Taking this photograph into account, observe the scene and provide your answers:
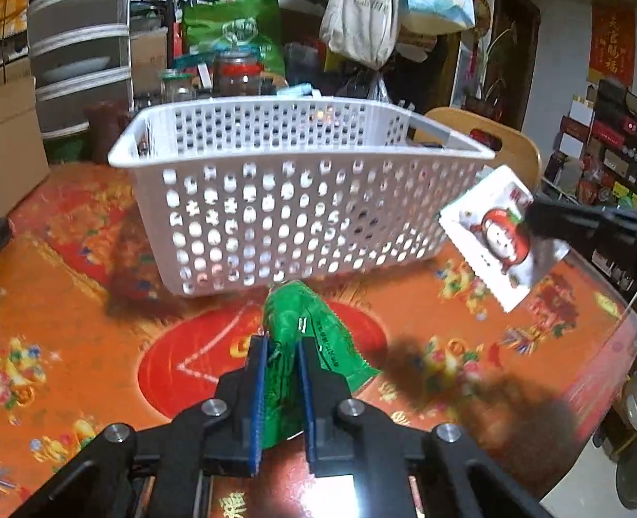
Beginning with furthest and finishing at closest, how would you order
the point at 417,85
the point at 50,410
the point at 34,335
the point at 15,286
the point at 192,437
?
the point at 417,85
the point at 15,286
the point at 34,335
the point at 50,410
the point at 192,437

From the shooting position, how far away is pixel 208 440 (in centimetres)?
6.6

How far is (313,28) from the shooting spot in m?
1.203

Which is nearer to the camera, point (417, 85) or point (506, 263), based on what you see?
point (506, 263)

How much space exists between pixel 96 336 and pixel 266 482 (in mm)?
164

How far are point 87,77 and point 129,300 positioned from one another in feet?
1.692

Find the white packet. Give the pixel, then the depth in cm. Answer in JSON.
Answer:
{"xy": [503, 237], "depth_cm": 14.9}

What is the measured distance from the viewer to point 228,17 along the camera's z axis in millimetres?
878

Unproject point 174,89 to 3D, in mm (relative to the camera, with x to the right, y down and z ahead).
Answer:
(-252, -310, 470)

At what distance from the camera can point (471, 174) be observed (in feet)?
0.805

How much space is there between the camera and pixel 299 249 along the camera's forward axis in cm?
22.6

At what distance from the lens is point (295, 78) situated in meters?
1.144

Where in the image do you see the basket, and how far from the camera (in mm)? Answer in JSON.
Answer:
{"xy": [289, 206], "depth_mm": 197}

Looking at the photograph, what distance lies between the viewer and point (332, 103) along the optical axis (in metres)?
0.363

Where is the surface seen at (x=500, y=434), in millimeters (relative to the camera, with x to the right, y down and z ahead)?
(131, 120, 169)

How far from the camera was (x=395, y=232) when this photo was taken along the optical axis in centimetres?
25.3

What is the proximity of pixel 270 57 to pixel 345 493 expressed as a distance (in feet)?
4.185

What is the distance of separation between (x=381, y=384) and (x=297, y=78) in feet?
4.136

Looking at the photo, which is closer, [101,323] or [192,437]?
[192,437]
